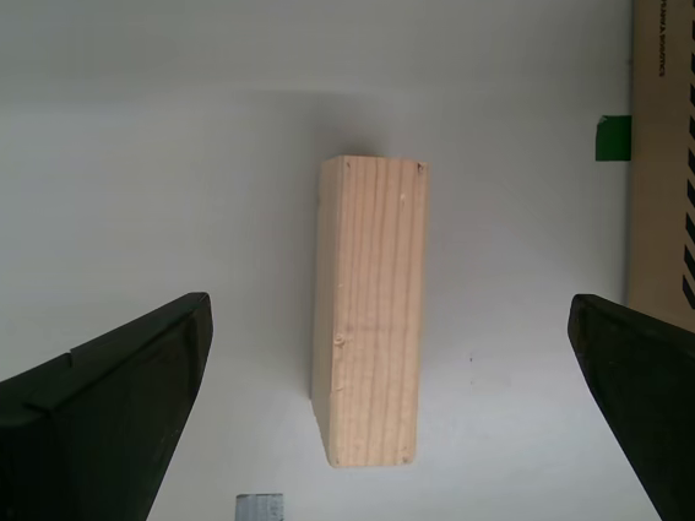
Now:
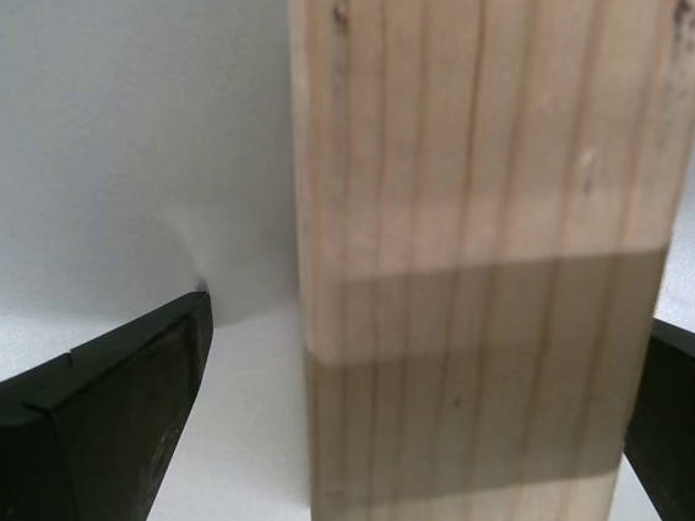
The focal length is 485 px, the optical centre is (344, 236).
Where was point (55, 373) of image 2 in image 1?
on the gripper
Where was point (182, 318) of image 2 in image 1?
on the gripper
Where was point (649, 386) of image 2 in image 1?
on the gripper
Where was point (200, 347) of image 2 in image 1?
on the gripper
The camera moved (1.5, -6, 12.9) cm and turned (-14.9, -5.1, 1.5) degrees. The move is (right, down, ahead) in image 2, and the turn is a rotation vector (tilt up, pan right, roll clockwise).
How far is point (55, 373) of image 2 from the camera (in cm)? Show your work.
Same point in image 1: it moves with the camera, so can't triangulate
Depth ≈ 6.7 cm
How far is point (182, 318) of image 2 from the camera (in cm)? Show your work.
Same point in image 1: it moves with the camera, so can't triangulate
Depth ≈ 9.0 cm
